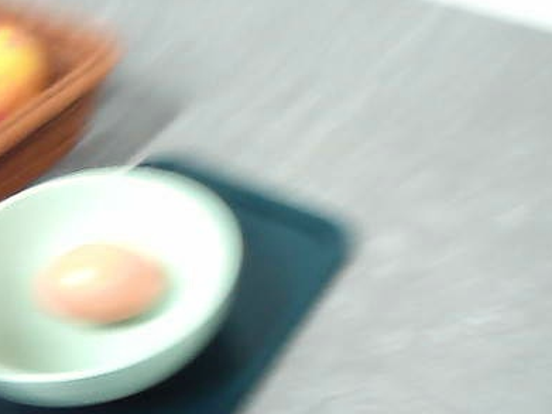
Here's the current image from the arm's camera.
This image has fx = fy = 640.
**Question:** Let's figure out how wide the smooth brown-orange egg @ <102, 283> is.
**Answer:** The smooth brown-orange egg @ <102, 283>: about 1.7 in.

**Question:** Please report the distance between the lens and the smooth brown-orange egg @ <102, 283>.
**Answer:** Approximately 12.8 in.

